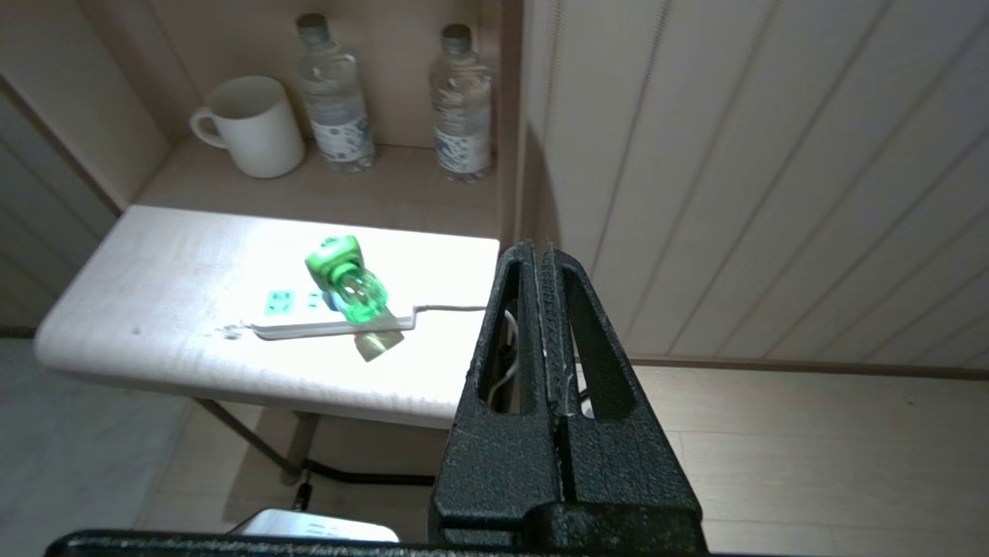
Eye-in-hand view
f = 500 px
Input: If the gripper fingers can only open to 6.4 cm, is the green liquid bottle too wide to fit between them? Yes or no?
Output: no
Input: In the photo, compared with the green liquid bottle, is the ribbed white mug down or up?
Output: up
